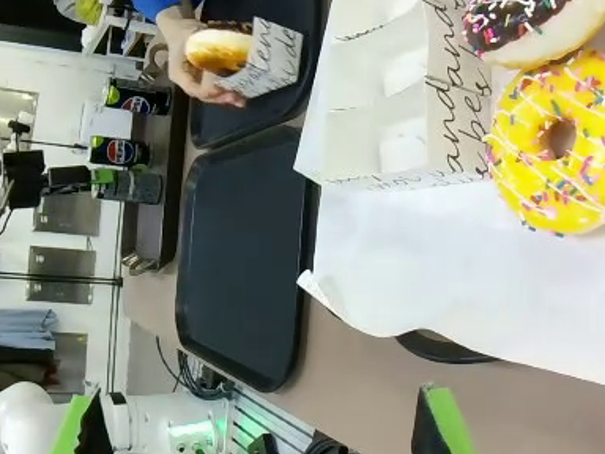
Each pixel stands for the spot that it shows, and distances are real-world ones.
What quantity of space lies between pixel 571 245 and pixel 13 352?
13.203 feet

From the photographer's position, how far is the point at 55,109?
147.54 inches

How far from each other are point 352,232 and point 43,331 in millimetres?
3801

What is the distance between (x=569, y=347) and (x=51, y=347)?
157.14 inches

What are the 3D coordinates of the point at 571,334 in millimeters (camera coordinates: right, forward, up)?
(138, 267, -54)

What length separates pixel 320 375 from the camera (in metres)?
0.48

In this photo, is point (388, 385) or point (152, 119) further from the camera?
point (152, 119)

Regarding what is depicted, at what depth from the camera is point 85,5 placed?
10.003 ft

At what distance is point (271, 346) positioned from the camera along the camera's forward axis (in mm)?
562

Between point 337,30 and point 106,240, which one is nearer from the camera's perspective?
point 337,30

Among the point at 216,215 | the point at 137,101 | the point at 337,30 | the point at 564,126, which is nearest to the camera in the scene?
the point at 564,126

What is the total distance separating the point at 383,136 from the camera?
369mm

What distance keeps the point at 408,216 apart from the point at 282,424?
53.3cm

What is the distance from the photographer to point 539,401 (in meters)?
0.29

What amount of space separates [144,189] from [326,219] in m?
0.56

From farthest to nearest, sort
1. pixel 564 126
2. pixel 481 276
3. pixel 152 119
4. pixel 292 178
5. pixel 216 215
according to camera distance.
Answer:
1. pixel 152 119
2. pixel 216 215
3. pixel 292 178
4. pixel 481 276
5. pixel 564 126

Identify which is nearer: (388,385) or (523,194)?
(523,194)

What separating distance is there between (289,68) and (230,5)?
273mm

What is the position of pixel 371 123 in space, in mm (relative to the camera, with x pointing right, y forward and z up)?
(47, 378, 69)

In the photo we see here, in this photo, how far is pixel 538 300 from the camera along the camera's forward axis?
0.29 metres

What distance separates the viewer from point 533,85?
267 mm

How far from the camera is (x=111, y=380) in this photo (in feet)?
12.66

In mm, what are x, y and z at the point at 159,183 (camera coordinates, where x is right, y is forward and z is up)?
(-238, 935, 74)
